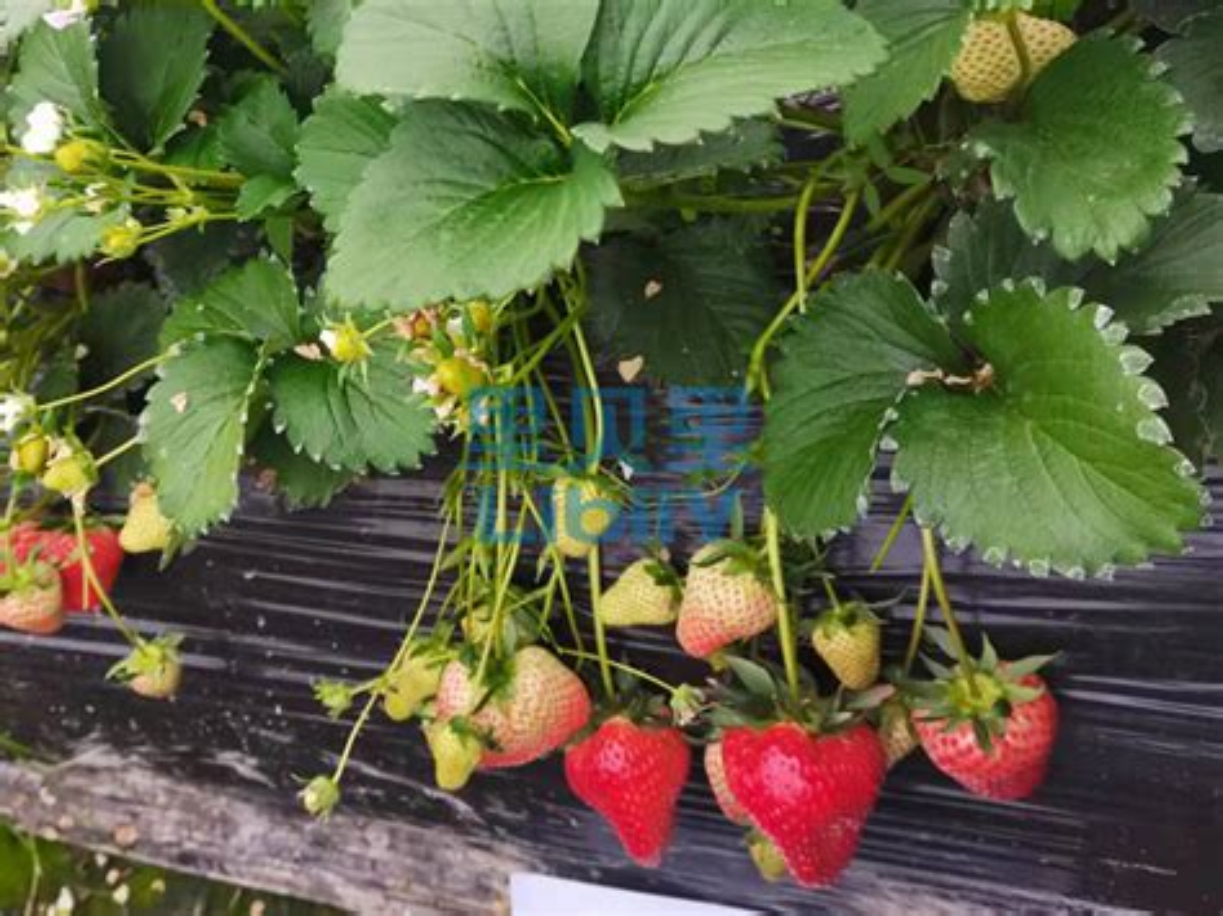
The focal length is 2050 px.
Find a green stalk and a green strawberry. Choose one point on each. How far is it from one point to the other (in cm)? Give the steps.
Green stalk: pixel (801, 298), depth ≈ 55.4 cm
Green strawberry: pixel (850, 643), depth ≈ 59.1 cm
Offset across the image ≈ 9.9 cm
Depth offset = 59.1 - 55.4 = 3.7 cm
Straight-line distance = √(offset across the image² + depth offset²) = √(9.9² + 3.7²) = 10.6 cm
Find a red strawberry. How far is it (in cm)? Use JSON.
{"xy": [806, 790], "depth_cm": 56.9}
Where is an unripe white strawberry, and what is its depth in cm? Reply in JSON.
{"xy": [1002, 55], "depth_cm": 50.3}
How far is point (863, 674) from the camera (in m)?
0.596
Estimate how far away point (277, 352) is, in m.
0.592
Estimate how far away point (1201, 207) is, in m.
0.490
